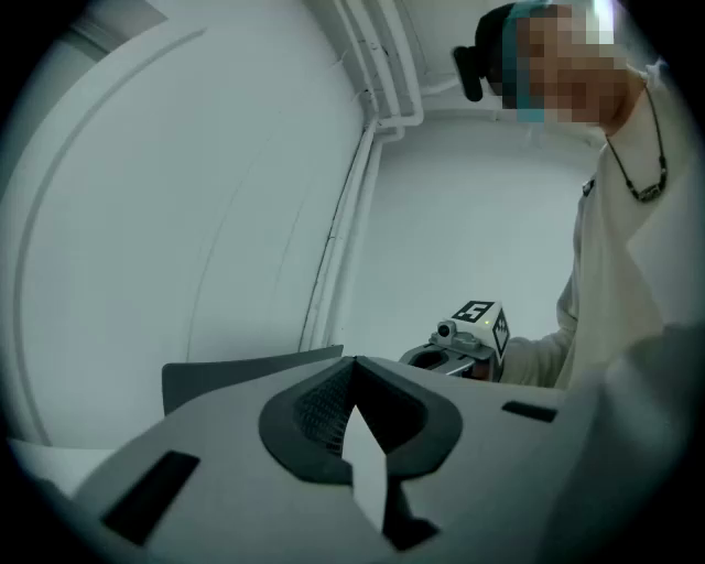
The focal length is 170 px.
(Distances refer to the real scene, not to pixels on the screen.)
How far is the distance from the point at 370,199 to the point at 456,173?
0.698 metres

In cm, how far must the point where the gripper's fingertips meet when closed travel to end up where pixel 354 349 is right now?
86.4

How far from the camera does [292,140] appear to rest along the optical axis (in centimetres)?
55.7

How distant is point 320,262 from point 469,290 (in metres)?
0.821

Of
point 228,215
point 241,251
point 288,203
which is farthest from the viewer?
point 288,203

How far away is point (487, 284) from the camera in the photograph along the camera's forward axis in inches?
30.46

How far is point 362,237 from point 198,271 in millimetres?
878

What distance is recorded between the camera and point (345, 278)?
947mm

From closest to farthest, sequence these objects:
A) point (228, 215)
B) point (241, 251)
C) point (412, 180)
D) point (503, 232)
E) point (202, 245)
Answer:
point (202, 245) → point (228, 215) → point (241, 251) → point (503, 232) → point (412, 180)

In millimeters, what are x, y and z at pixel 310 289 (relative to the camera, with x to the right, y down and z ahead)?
(-204, 51, 788)

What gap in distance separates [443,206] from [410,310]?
0.717m

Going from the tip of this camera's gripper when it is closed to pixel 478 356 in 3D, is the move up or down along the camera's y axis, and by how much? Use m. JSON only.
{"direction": "down", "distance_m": 0.039}

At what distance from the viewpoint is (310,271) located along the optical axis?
30.54 inches

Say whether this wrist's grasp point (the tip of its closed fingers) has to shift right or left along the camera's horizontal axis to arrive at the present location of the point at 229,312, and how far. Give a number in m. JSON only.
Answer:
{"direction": "left", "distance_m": 0.392}

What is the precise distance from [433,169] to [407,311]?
1.094 meters

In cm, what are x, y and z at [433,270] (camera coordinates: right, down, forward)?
(46.2, -4.7, 89.2)

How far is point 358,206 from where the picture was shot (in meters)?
1.075

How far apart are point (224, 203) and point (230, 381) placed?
1.634 ft

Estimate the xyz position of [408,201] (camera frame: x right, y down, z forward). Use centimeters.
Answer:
(38.6, -54.0, 106.0)

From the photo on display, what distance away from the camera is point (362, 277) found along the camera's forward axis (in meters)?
1.006

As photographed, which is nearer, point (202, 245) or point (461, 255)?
point (202, 245)

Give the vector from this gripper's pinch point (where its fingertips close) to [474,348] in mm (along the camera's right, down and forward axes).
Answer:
(147, 36, 65)

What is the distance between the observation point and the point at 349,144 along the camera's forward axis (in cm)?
94.2

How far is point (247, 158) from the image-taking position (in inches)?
16.44

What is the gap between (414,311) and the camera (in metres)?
0.866

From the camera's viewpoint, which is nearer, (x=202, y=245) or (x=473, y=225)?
(x=202, y=245)
